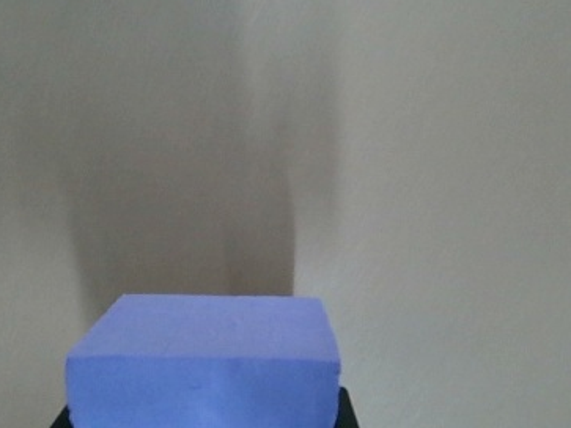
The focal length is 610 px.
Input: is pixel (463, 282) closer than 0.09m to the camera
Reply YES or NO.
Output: NO
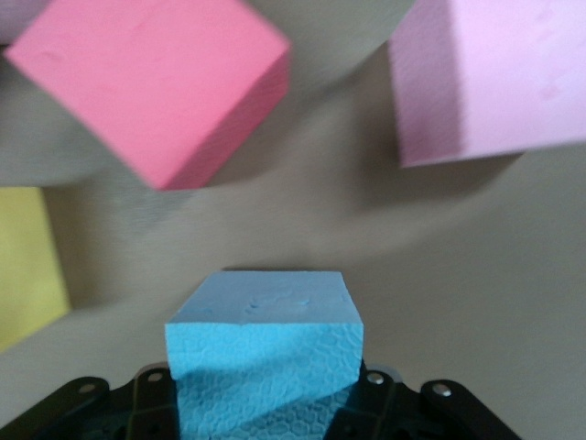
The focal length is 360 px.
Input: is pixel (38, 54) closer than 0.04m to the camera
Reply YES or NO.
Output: NO
